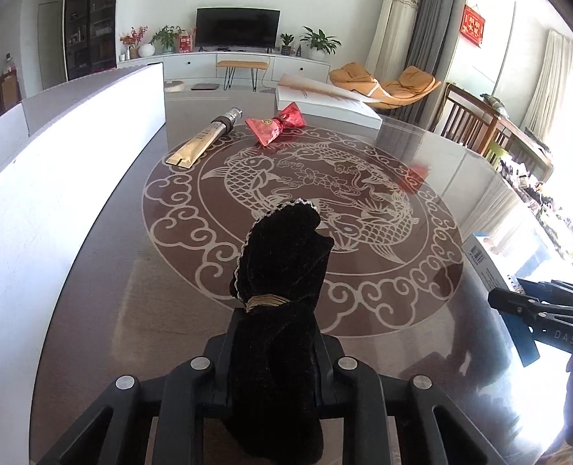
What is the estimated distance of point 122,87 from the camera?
7.23 inches

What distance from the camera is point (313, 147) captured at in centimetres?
33.0

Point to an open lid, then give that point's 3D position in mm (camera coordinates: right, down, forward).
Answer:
[330,101], at (91, -262, 448)

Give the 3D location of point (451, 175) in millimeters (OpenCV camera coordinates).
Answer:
(313, -113, 391)

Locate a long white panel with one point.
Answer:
(54, 153)

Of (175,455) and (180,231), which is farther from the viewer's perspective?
(180,231)

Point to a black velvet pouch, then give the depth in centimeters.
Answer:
[276, 280], 10.6 centimeters

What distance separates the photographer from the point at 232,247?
0.186m

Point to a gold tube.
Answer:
(204, 136)

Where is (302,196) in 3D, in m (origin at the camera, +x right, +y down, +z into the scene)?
(0.015, -0.035, 0.245)

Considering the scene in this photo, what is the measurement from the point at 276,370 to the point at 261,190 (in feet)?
0.617

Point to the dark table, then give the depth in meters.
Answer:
(399,336), 0.156 meters

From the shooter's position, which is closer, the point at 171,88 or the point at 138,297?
the point at 138,297

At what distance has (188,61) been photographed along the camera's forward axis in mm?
2125

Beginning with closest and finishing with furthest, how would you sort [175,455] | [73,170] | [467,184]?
1. [175,455]
2. [73,170]
3. [467,184]

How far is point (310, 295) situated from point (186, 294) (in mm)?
87

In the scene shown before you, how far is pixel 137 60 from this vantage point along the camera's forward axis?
78.00 inches

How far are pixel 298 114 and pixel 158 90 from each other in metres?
0.212

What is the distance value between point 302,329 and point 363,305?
0.310 feet

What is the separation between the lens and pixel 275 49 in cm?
229.7

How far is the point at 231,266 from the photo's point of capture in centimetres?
17.4

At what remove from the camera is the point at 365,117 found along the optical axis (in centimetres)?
44.1

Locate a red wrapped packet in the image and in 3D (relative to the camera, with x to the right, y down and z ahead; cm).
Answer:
(276, 124), at (-1.1, -14.4, 31.2)
